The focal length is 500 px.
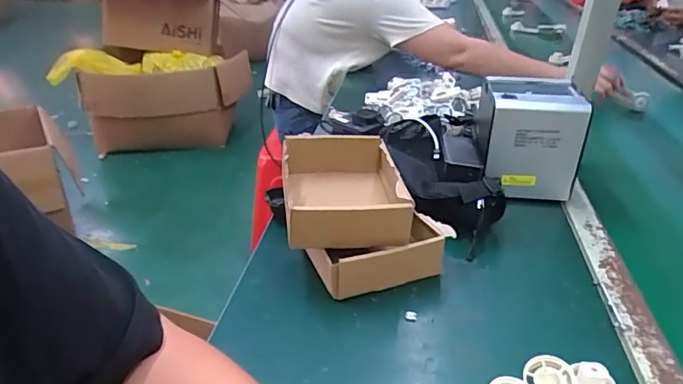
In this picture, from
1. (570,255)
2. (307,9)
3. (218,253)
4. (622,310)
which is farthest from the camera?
(218,253)

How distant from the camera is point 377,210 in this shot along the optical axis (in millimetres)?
513

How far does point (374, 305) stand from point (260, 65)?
250.6cm

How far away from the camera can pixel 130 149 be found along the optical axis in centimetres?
232.6

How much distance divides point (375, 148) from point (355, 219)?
14.6 centimetres

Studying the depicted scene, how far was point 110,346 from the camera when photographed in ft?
1.117

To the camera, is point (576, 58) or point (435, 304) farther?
point (576, 58)

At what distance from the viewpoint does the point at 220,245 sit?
210.2cm

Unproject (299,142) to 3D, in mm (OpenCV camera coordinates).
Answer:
(-54, -64, 643)

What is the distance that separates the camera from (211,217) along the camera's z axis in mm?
2173

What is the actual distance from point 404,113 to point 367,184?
318mm

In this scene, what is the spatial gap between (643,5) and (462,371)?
2.410 metres

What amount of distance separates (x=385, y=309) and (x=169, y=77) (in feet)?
6.725

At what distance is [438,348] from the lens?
480mm

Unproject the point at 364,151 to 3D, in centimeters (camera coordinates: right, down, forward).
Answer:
(3.0, -5.2, 64.1)

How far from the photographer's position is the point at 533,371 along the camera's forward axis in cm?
43.3

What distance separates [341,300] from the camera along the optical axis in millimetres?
540

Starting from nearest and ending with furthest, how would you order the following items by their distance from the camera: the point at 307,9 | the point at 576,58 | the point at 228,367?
the point at 228,367 < the point at 576,58 < the point at 307,9

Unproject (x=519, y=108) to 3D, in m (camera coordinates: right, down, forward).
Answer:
(0.241, -0.114, 0.674)

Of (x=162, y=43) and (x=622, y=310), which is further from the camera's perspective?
(x=162, y=43)

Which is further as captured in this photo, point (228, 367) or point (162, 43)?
point (162, 43)

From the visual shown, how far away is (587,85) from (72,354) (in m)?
0.798

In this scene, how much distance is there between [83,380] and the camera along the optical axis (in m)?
0.331
